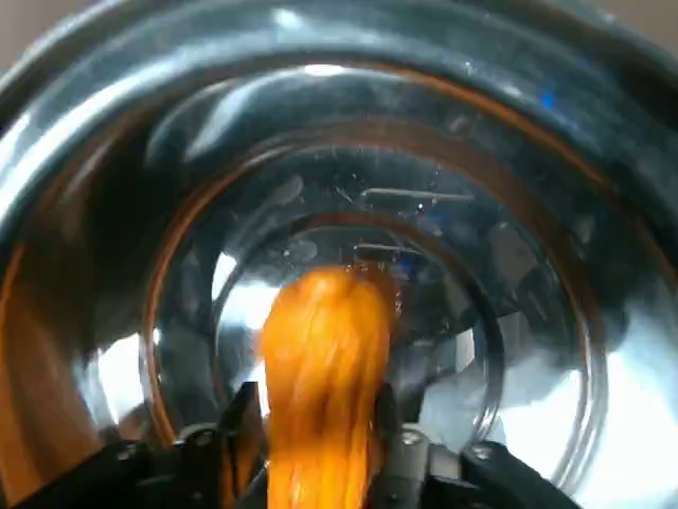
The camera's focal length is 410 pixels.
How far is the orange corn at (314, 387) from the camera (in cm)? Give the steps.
Real size: about 3.8 cm
Endpoints: (266, 387), (380, 387)
Apparent size = 380 - 266 = 114 px
Distance from the camera = focal length * real size / apparent size = 410 * 3.8 / 114 = 13.7 cm
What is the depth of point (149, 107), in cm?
14.8
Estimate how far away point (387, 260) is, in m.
0.196
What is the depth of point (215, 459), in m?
0.098
